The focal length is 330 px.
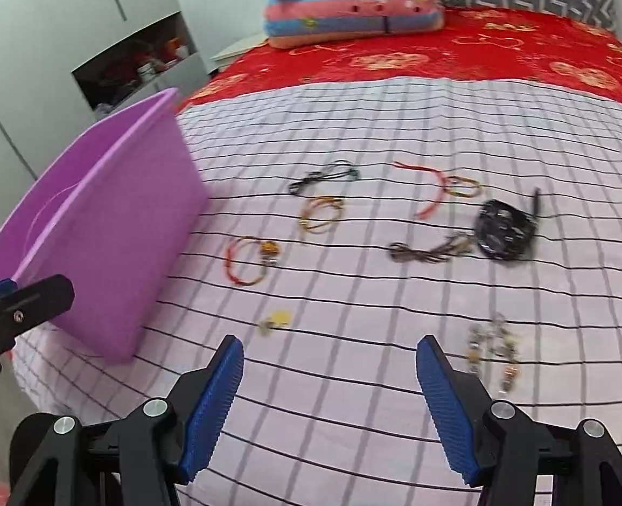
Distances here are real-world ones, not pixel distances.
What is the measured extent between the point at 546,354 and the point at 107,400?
46.8 centimetres

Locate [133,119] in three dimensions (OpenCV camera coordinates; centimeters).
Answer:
(-28.3, -21.2, 43.9)

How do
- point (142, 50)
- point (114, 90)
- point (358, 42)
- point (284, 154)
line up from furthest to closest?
1. point (142, 50)
2. point (114, 90)
3. point (358, 42)
4. point (284, 154)

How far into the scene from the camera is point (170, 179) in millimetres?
407

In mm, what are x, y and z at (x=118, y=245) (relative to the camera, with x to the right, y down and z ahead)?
(-213, -10, 321)

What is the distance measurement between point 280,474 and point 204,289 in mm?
233

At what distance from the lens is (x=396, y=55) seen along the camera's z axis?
812 millimetres

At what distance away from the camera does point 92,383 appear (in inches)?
13.08

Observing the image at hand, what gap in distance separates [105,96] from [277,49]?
1309 millimetres

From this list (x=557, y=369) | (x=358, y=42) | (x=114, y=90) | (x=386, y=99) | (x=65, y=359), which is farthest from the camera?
(x=114, y=90)

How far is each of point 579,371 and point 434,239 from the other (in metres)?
0.21

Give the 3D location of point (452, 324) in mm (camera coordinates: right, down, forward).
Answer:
(129, 65, 279)

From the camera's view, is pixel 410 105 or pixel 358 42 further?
pixel 358 42

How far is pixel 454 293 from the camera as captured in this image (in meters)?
0.30

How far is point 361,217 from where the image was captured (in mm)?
398

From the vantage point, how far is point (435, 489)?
191mm

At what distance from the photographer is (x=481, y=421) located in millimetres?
67

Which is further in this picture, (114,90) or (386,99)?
(114,90)

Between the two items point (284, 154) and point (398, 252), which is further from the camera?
point (284, 154)

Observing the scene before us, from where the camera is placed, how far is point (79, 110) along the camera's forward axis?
1377 mm

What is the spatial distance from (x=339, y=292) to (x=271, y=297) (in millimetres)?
75

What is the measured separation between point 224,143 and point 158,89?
1746mm

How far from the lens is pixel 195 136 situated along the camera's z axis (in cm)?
71.9
